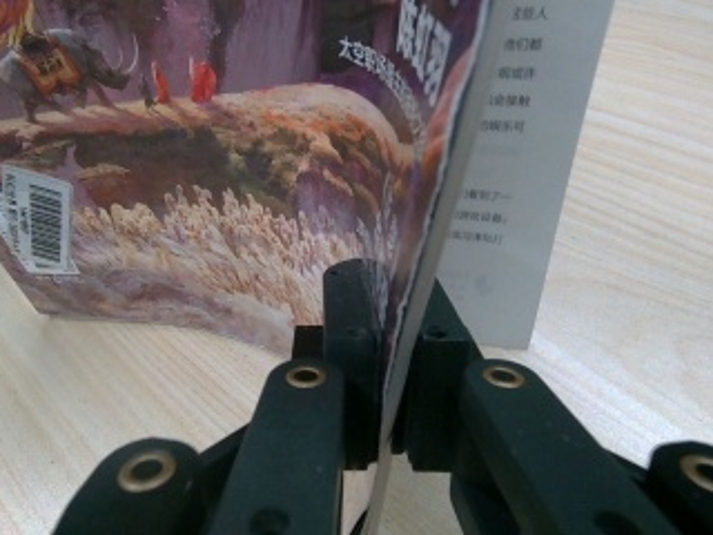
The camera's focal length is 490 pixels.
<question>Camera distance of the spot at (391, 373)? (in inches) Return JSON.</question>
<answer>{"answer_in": 2.9}</answer>
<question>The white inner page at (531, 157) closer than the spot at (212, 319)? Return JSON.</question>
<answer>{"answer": true}</answer>
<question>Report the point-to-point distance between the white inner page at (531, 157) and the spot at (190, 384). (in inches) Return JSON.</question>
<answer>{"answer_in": 5.2}</answer>
